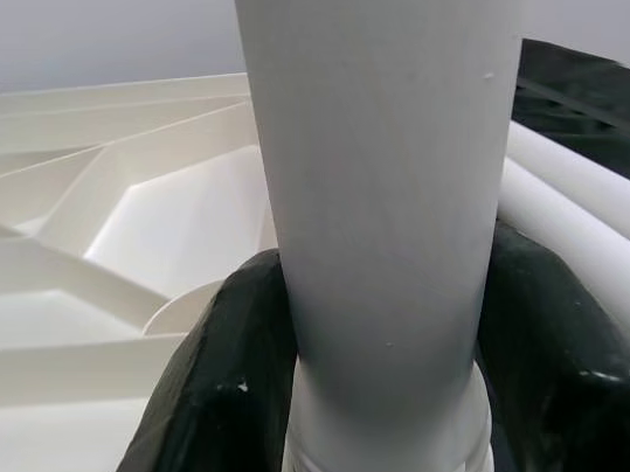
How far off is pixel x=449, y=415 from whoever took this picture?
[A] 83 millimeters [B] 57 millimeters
A
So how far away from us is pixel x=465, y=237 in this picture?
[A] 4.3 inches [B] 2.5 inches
B
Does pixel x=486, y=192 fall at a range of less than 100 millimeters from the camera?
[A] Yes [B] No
A
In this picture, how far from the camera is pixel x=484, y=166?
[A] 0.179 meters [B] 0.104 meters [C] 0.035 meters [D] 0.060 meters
D
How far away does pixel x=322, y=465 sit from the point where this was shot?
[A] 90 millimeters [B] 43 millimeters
A
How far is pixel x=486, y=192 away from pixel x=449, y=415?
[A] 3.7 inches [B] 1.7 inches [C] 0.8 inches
B
